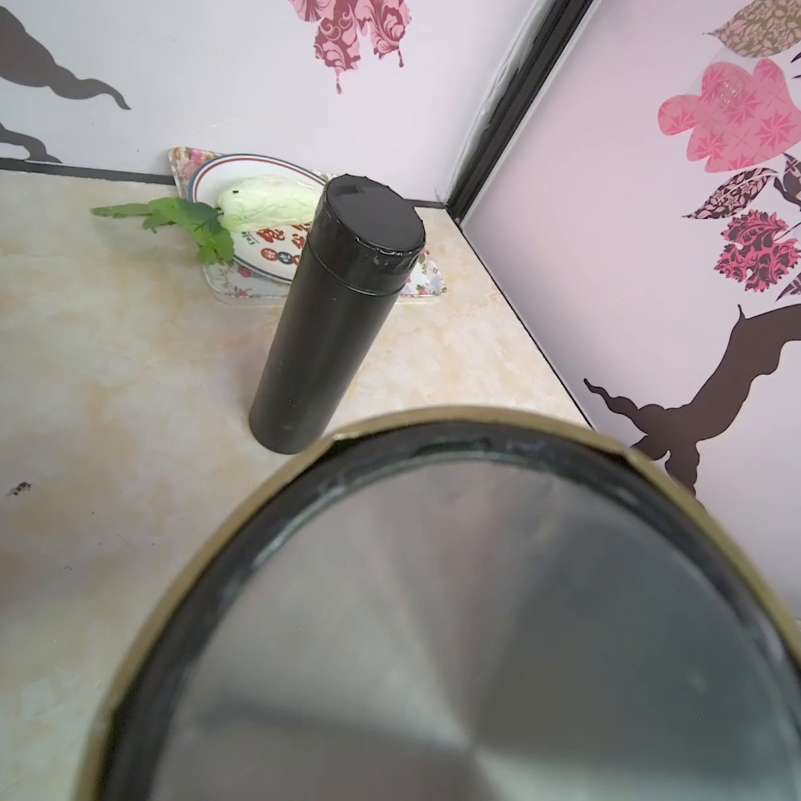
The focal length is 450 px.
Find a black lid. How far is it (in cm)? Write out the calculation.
Pixel: (369, 229)
Opposite edges: (317, 210), (415, 259)
Size in the image = √((415 − 317)² + (259 − 210)²) = 110 px
Actual size ≈ 5.7 cm
Distance = focal length × actual size / size in the image = 450 × 5.7 / 110 = 23.3 cm
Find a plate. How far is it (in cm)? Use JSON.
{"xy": [267, 251], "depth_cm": 49.3}
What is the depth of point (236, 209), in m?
0.45
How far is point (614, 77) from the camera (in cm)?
61.1
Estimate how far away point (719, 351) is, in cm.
57.7
